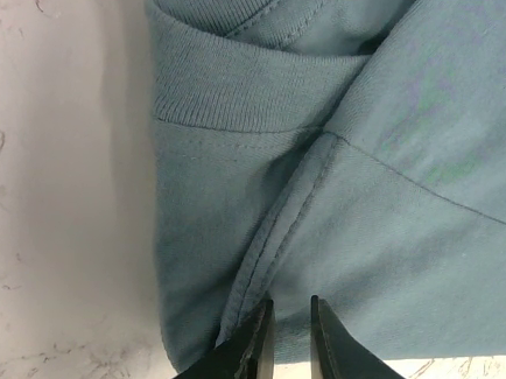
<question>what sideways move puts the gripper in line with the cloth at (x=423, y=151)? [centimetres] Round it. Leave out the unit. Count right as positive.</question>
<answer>5</answer>
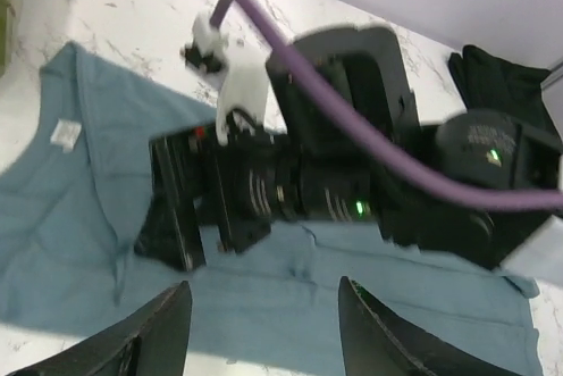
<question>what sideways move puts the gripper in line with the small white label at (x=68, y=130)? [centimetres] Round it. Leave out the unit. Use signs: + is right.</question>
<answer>-19</answer>
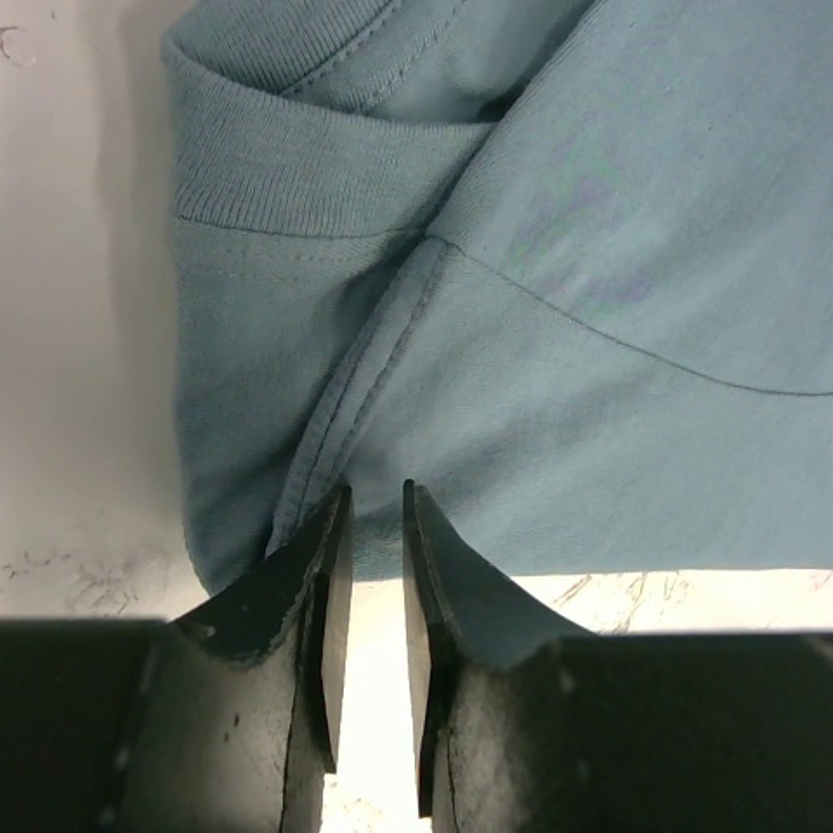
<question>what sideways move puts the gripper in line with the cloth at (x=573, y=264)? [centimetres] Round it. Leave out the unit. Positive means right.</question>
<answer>5</answer>
